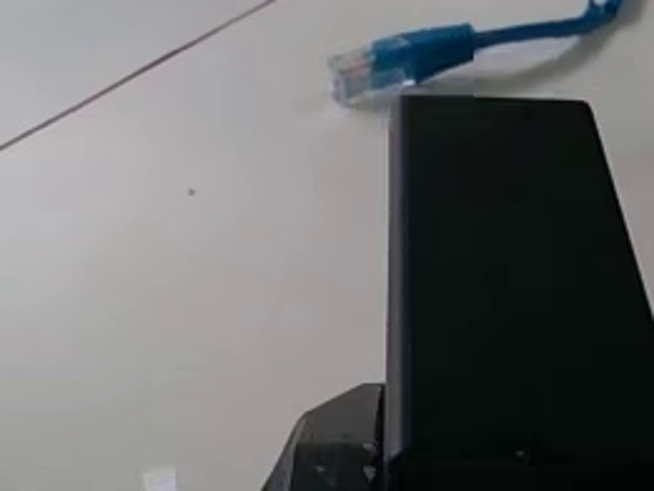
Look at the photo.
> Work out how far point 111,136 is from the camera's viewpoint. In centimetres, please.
Estimated at 25.1 cm.
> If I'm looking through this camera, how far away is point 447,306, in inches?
Around 2.9 in.
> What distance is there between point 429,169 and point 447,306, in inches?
My estimate is 0.7 in.
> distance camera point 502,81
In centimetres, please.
Depth: 27.3 cm.
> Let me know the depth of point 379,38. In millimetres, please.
It's about 275 mm away.
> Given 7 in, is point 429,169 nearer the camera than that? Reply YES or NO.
YES.
